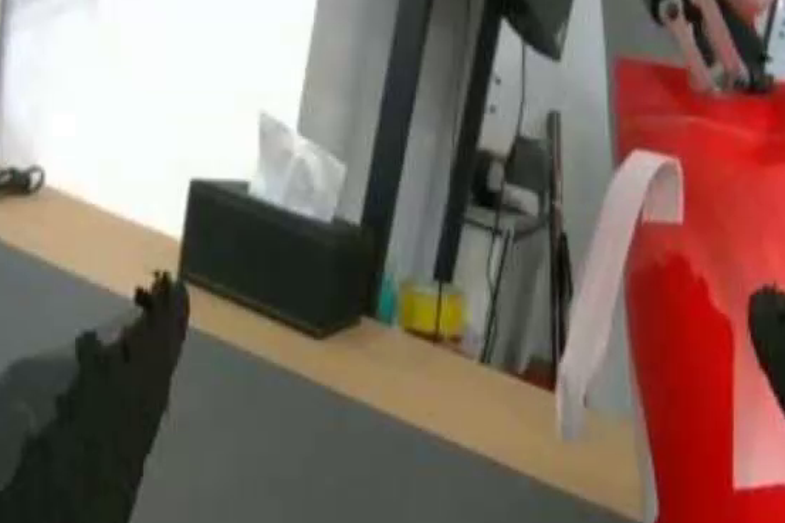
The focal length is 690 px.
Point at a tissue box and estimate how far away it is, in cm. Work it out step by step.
Location: (300, 268)
Edge pixels: (184, 223), (371, 294)
Apparent size = √((371 − 184)² + (294 − 223)²) = 200 px
Actual size ≈ 26.2 cm
Depth = focal length × actual size ÷ apparent size = 690 × 26.2 ÷ 200 = 90.4 cm
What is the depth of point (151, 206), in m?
1.033
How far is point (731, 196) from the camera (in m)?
0.286
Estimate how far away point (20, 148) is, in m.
1.101
